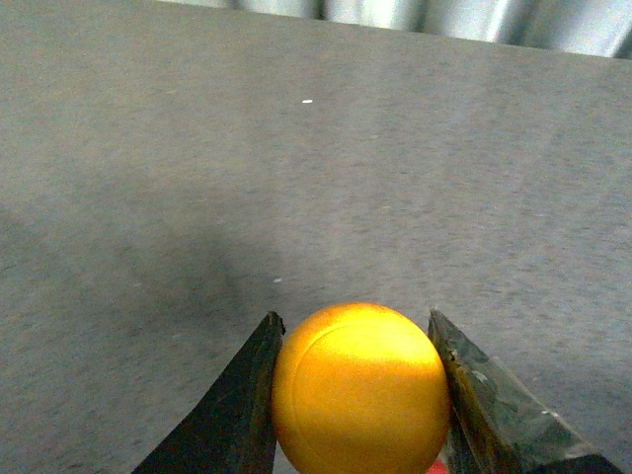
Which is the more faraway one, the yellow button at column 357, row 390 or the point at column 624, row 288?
the point at column 624, row 288
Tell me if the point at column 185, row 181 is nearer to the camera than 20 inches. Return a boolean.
true
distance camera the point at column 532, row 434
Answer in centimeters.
It's 6.1 centimeters away.
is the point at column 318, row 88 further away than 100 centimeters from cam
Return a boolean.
false
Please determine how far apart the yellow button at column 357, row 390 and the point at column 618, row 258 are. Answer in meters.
Around 0.333 meters, point to point.
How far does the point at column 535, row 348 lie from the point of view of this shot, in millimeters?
Looks like 268 millimeters.
